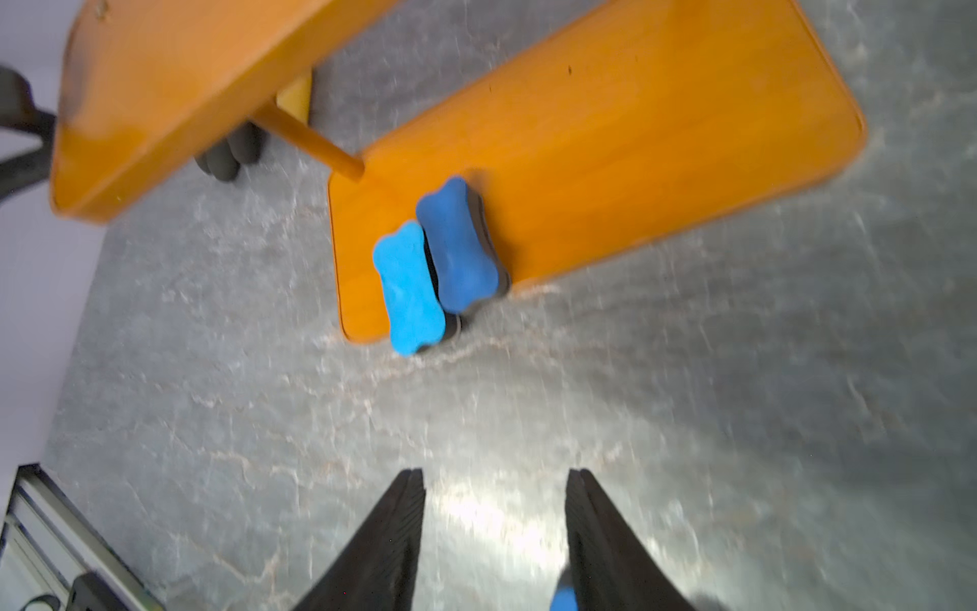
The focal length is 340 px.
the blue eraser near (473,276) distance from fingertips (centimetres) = 10.6
